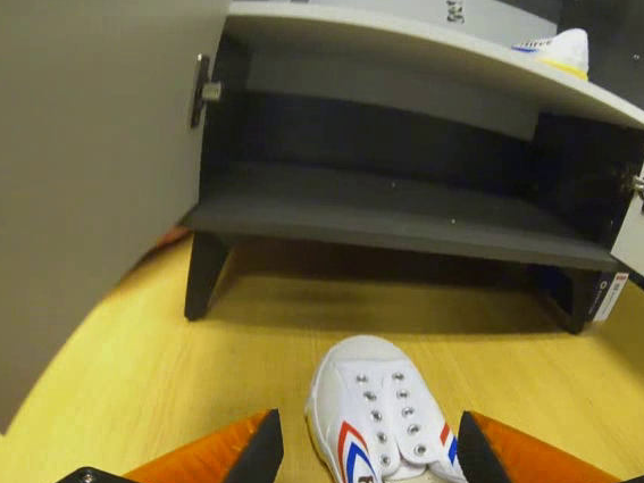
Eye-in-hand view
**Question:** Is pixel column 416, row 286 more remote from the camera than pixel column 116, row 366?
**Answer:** Yes

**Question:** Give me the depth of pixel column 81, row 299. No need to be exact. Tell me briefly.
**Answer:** Somewhere near 5 inches.

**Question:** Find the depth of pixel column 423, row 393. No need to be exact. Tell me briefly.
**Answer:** 9 inches or so.

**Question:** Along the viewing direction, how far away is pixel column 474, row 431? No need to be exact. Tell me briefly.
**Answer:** Somewhere near 5 inches.

